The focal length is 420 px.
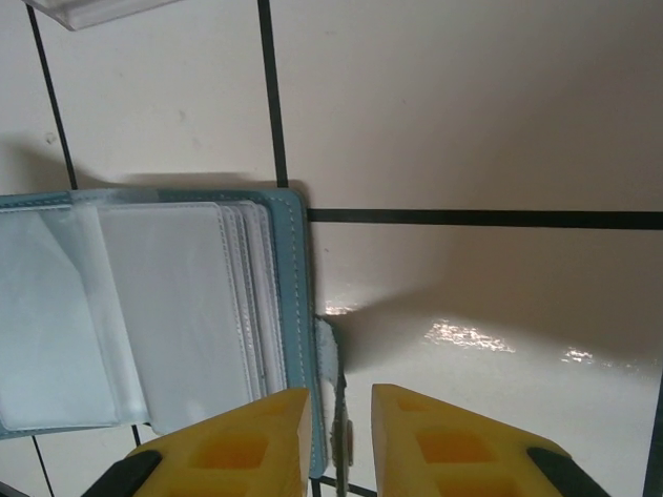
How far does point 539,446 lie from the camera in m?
0.062

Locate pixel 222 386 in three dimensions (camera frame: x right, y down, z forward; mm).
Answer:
(-39, 49, 147)

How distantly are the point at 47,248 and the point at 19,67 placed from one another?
73mm

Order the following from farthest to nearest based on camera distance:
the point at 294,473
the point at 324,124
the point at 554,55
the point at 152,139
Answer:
the point at 152,139 > the point at 324,124 > the point at 554,55 > the point at 294,473

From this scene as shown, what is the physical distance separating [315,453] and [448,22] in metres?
0.139

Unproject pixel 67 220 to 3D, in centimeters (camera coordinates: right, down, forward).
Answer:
(-9.8, -1.1, 15.3)

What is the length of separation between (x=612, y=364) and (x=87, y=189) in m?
0.182

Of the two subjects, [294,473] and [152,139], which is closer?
[294,473]

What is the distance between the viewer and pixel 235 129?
12.7 centimetres

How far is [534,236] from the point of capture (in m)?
0.099

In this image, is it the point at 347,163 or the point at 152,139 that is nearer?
the point at 347,163

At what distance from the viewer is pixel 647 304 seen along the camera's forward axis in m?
0.093

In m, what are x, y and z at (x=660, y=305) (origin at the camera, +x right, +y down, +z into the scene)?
(0.074, 0.013, 0.092)

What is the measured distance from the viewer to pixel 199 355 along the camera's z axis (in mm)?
149

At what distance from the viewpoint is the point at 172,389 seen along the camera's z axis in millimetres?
161

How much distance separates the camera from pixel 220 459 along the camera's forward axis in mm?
70

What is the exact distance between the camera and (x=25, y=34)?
155 mm

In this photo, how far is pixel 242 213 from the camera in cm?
12.5

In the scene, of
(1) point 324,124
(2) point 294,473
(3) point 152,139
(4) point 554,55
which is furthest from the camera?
(3) point 152,139

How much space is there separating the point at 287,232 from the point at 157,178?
0.057m

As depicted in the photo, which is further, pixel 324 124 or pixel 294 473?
pixel 324 124

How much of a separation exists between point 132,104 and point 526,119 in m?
0.124

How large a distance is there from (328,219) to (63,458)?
0.785ft
